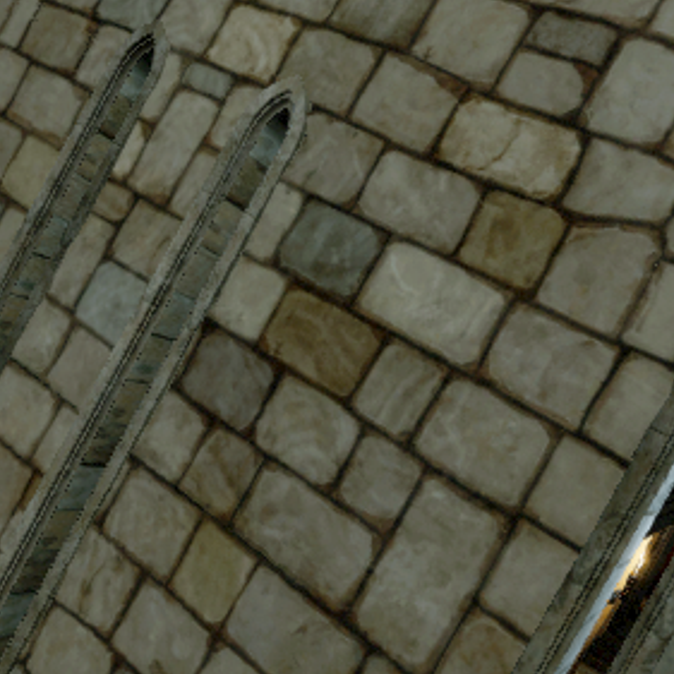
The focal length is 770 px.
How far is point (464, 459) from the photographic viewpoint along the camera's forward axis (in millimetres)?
2813

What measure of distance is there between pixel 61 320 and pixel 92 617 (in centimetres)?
142

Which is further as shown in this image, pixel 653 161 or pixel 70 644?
pixel 70 644

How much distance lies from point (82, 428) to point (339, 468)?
1.35m

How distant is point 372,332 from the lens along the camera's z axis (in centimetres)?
308

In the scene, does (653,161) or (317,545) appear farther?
(317,545)

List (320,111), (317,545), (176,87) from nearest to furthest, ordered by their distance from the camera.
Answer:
(317,545), (320,111), (176,87)

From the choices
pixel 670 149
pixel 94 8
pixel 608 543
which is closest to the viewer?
pixel 608 543

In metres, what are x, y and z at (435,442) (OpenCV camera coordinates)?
(0.38, 0.40, 2.87)

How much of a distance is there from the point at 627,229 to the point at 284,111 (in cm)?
168

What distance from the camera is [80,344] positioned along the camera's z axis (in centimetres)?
379

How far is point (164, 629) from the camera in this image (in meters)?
3.25

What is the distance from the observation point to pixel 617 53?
112 inches

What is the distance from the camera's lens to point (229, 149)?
3.59 meters

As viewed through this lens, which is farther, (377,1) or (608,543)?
(377,1)

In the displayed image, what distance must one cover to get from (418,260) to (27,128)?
2476mm

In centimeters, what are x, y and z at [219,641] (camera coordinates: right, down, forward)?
(-46, 123, 311)

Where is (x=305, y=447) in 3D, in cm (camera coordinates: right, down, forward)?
(-12, 45, 312)

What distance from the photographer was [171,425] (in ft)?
11.3

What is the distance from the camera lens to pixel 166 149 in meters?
3.79

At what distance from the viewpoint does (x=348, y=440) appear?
304 centimetres

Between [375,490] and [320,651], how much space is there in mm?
640

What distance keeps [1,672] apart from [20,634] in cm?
20
